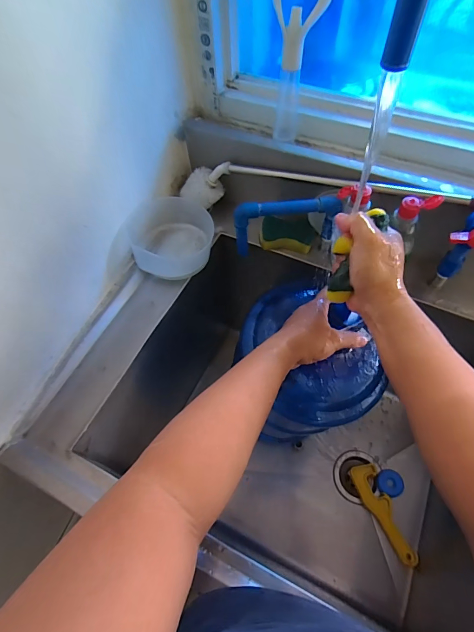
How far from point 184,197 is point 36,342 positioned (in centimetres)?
37.6

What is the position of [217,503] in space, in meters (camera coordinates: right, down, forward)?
(-0.015, 0.146, 0.272)

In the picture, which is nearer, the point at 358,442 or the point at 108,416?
the point at 108,416

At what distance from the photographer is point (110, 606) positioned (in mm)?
175

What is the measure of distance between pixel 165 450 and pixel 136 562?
77mm

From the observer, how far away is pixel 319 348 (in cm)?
40.8

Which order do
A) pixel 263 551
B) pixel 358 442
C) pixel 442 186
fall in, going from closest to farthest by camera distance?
pixel 442 186 < pixel 263 551 < pixel 358 442

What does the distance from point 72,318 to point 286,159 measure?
0.45 meters

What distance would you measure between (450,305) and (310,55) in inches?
20.06

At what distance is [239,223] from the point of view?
58.4cm

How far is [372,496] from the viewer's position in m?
0.78

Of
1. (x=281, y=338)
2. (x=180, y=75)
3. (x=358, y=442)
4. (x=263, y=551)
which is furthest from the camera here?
(x=358, y=442)

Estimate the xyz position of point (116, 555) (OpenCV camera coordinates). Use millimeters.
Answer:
(-69, 137, 199)

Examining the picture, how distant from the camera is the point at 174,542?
0.730ft

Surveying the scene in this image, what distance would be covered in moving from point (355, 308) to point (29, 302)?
0.43 metres

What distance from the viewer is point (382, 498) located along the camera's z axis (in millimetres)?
779

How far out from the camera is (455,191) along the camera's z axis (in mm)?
529

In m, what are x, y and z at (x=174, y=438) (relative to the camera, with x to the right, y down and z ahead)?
(-0.049, 0.096, 0.273)

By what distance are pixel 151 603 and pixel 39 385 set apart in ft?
1.37

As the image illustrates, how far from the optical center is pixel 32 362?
50.2cm

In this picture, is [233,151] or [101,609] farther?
[233,151]

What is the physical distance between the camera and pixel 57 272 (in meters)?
0.51

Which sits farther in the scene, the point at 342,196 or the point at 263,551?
the point at 263,551
